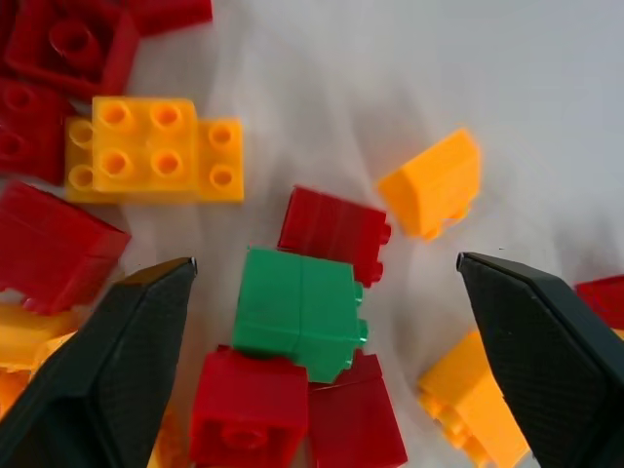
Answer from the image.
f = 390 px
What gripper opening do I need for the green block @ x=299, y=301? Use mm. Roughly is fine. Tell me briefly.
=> 37 millimetres wide.
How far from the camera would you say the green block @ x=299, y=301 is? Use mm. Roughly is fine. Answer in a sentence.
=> That's 107 millimetres.
